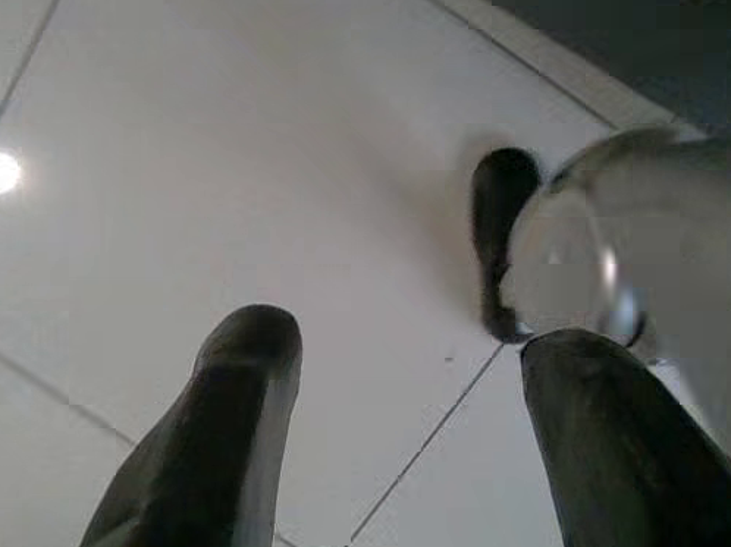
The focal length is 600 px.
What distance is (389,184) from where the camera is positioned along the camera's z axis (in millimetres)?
616

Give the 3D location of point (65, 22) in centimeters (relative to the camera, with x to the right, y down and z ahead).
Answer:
(-31.0, -25.9, 61.8)

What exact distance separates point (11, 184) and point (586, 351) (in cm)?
72.0

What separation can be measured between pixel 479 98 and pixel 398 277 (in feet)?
0.64

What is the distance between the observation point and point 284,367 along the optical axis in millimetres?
89

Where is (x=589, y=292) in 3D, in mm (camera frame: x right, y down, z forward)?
(101, 9, 274)

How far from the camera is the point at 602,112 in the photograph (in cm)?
58.2

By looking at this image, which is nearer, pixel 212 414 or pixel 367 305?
pixel 212 414

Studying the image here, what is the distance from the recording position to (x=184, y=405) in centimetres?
7.1

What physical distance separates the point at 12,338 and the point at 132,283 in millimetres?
173

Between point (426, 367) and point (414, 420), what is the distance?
0.211ft

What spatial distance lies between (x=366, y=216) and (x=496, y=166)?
0.14 m

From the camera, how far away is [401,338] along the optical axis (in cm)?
64.6

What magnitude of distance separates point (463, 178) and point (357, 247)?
128 mm

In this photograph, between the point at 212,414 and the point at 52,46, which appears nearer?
the point at 212,414

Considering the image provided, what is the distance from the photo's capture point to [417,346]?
645 millimetres

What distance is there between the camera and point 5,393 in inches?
28.12

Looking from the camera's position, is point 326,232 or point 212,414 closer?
point 212,414

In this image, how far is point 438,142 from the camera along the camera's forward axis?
60.5 centimetres

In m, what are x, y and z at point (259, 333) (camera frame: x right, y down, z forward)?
(-0.016, 0.009, 0.091)

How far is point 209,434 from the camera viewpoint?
6.5cm
